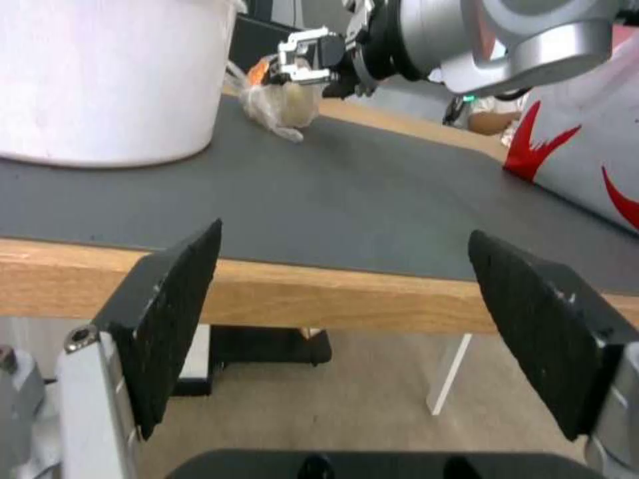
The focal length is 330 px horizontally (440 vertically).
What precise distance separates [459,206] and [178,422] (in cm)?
102.2

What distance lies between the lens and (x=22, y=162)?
0.217 m

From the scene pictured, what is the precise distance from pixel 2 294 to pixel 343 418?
1.139m

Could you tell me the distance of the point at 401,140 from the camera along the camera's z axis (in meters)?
0.566

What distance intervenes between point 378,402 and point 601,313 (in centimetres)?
128.1

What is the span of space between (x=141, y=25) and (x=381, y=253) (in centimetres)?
19.3

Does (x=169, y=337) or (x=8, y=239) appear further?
(x=8, y=239)

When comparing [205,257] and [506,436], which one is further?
[506,436]

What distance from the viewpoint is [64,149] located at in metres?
0.213

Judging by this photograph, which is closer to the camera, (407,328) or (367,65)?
(407,328)

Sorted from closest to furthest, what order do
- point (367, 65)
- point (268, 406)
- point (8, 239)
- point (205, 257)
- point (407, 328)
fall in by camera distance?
point (205, 257) → point (8, 239) → point (407, 328) → point (367, 65) → point (268, 406)

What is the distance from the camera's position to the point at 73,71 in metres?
0.194

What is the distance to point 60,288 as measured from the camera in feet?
0.574

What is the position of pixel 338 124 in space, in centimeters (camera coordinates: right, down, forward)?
(3.1, -15.0, 55.4)

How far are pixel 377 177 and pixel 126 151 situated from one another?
24.6 cm

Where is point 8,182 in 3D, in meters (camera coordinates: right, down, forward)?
(-0.191, -0.027, 0.196)

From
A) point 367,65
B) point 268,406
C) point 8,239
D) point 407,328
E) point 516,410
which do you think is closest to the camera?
point 8,239

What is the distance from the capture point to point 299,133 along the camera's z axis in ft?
1.456

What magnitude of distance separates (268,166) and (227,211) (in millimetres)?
96

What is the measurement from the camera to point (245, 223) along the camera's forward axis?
0.222 m

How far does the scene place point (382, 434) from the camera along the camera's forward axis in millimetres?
1164

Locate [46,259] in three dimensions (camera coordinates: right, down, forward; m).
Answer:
(-0.145, 0.007, 0.169)

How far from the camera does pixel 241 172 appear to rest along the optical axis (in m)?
0.291
